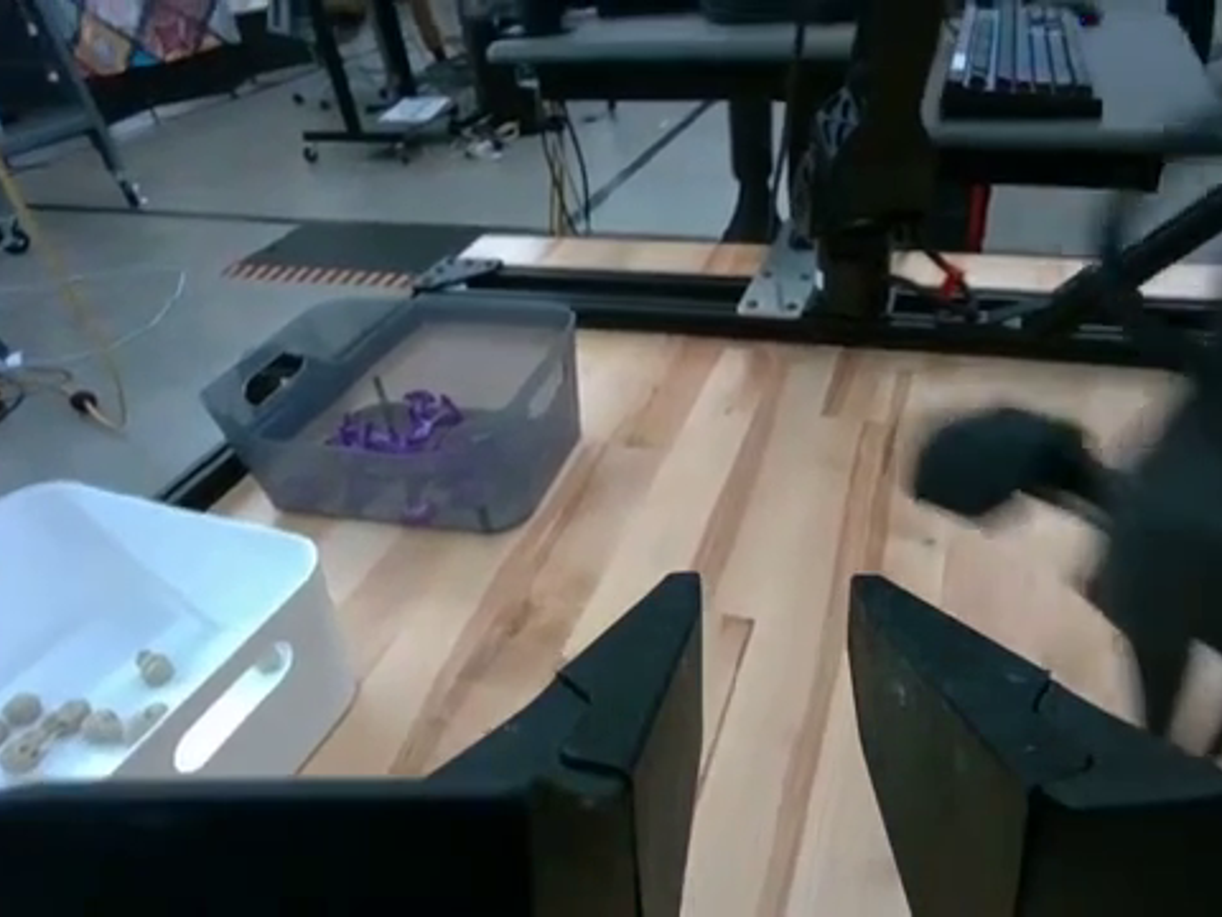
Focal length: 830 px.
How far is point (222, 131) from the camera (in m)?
4.83
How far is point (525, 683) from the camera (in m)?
0.39
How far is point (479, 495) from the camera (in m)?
0.46
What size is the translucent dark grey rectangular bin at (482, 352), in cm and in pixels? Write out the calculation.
Physical span: about 21.3 cm
Edges: (210, 413), (579, 413)
Span in the image = 579 - 210 = 369 px
